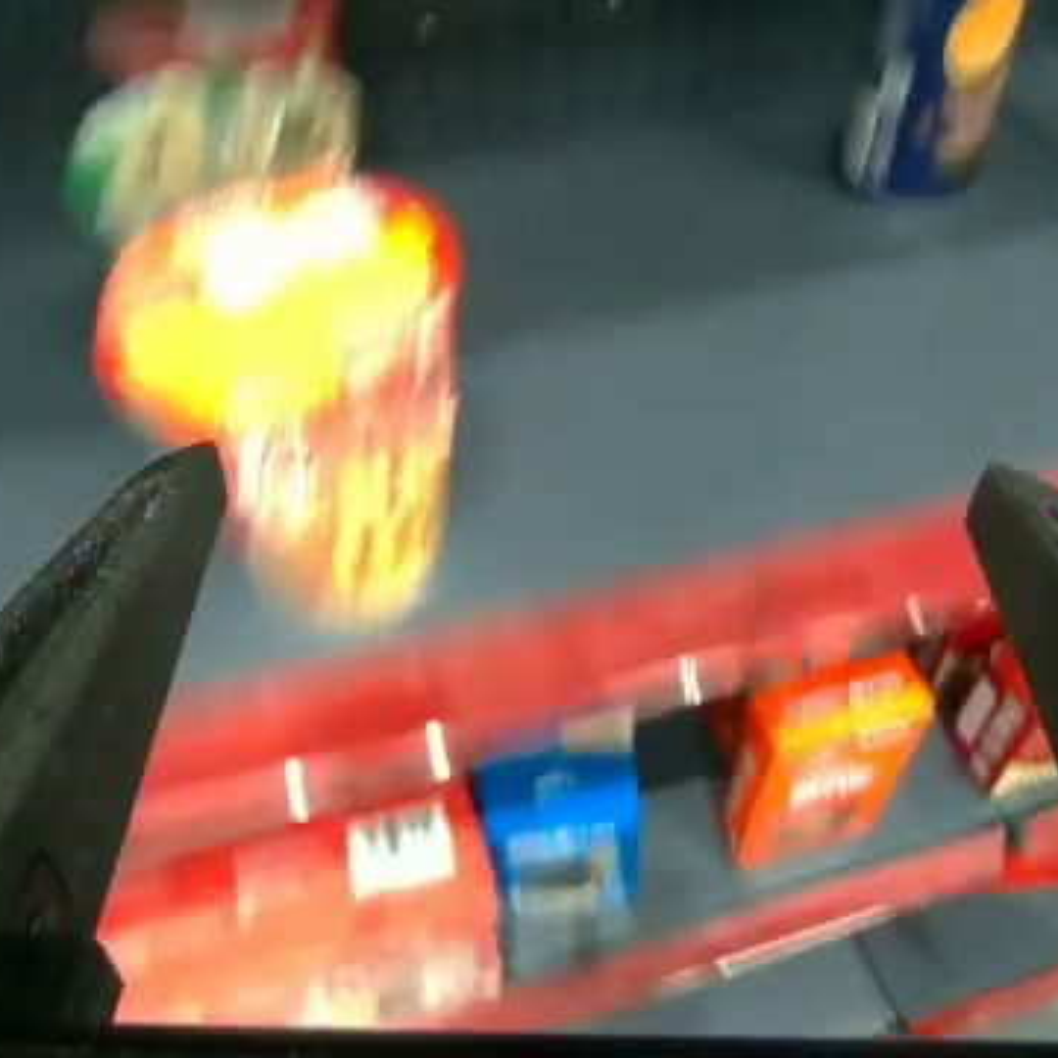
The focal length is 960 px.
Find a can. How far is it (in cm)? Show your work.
Position in the image: (927, 101)
Edge pixels: (874, 77), (996, 113)
Size in pixels = √((996 - 874)² + (113 - 77)²) = 127 px
Physical size ≈ 5.4 cm
Distance from the camera = focal length × physical size / size in pixels = 960 × 5.4 / 127 = 40.8 cm
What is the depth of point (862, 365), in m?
0.375
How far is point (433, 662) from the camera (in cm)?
29.8
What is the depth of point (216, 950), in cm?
48.6
